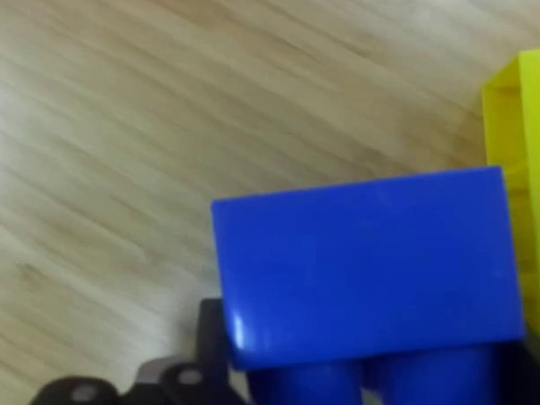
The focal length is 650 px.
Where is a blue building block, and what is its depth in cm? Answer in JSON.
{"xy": [369, 275], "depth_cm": 14.3}
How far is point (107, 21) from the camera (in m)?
0.208
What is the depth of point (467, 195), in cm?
14.6
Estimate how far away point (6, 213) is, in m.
0.209
